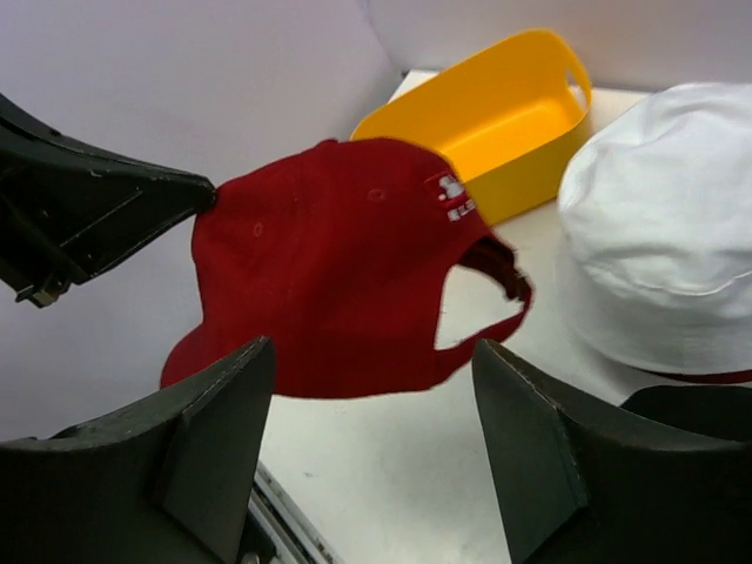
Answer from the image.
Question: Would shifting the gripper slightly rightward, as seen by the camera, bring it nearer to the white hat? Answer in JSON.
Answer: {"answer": "yes"}

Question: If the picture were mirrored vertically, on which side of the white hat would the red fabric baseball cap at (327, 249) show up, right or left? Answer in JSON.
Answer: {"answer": "left"}

